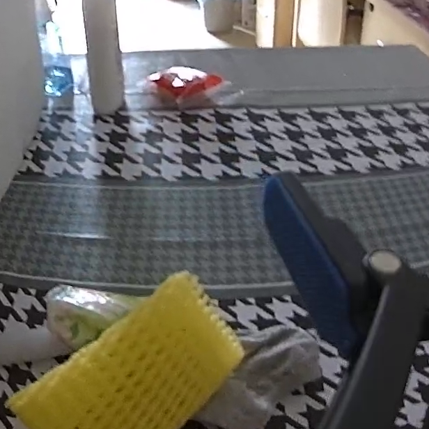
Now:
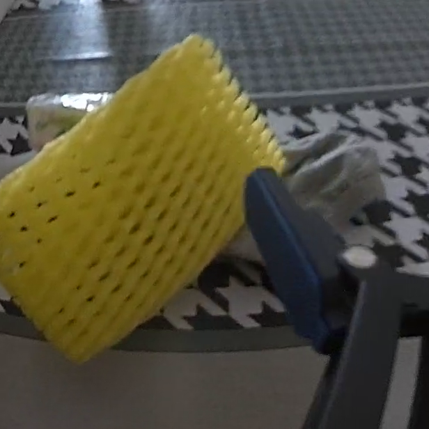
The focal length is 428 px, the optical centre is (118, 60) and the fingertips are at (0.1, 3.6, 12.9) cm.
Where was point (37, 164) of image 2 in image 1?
[66, 374]
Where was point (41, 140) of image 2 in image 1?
[59, 330]
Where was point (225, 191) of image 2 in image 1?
[198, 380]
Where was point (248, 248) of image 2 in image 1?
[210, 417]
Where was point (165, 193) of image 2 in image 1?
[155, 385]
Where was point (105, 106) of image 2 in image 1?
[114, 323]
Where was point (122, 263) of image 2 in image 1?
out of view
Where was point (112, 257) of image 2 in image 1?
[116, 426]
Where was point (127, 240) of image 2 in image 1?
[127, 416]
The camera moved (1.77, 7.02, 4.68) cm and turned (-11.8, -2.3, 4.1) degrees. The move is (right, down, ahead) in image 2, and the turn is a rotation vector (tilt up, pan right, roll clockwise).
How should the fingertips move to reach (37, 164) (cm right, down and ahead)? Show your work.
Match in image 1: (66, 374)
Lens distortion: too large to triangulate
Depth ≈ 12.5 cm
Right of the camera = (x - centre x) · depth / focal length = (37 - 118) · 12.5 / 428 = -2.4 cm
Down from the camera = (y - centre y) · depth / focal length = (164 - 60) · 12.5 / 428 = 3.0 cm
From the fingertips = (right, down, depth) - fingertips = (-2.4, 3.0, 12.5) - (0.1, 3.6, 12.9) = (-2.5, -0.6, -0.4) cm
Between the fingers? maybe
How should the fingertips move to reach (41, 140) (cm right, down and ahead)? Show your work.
Match in image 1: (59, 330)
Lens distortion: too large to triangulate
Depth ≈ 17.7 cm
Right of the camera = (x - centre x) · depth / focal length = (41 - 118) · 17.7 / 428 = -3.2 cm
Down from the camera = (y - centre y) · depth / focal length = (140 - 60) · 17.7 / 428 = 3.3 cm
From the fingertips = (right, down, depth) - fingertips = (-3.2, 3.3, 17.7) - (0.1, 3.6, 12.9) = (-3.3, -0.3, 4.8) cm
Between the fingers? no
